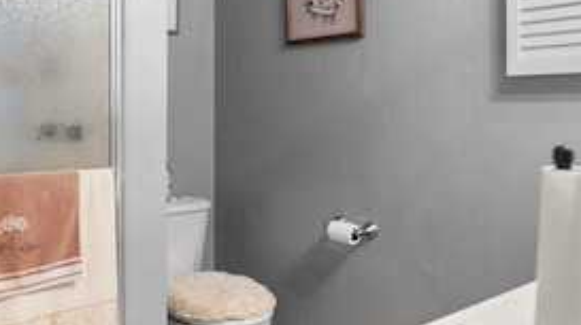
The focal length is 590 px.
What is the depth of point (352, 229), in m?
2.178
